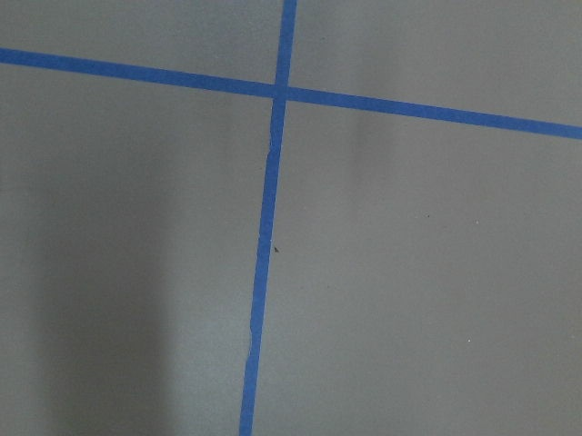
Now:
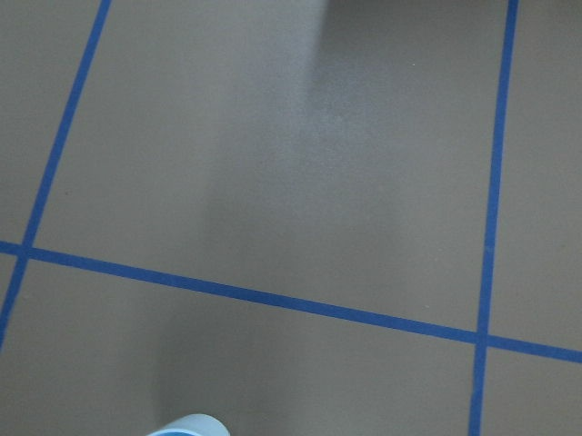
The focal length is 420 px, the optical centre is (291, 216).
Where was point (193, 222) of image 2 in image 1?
out of view
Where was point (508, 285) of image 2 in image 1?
[315, 28]
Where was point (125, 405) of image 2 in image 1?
out of view
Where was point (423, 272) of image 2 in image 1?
[211, 15]
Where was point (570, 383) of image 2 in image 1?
[381, 136]
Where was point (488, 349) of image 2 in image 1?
[291, 103]
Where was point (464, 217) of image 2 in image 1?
out of view
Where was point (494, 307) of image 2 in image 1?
[298, 55]
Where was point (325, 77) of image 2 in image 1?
out of view
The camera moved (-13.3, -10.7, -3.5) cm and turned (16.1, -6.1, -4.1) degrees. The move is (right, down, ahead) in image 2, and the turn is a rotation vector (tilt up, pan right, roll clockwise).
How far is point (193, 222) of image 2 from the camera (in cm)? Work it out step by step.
In image 1: out of view, so can't triangulate
Depth: about 37.4 cm
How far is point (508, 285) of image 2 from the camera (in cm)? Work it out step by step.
In image 1: (315, 28)
Lens distortion: small
With the camera's turn undone = (315, 28) rotated by (-16.1, 6.1, 4.1) degrees = (365, 159)
Shift in x = 365 - 508 = -143 px
Pixels from centre = 365 - 291 = 74 px
Depth = (focal length * move right - pixels from centre * move ahead) / shift = (420 * (-13.3) - 74 * (-3.5)) / (-143) = (-5586 - (-259)) / (-143) = -5327 / (-143) = 37.3 cm
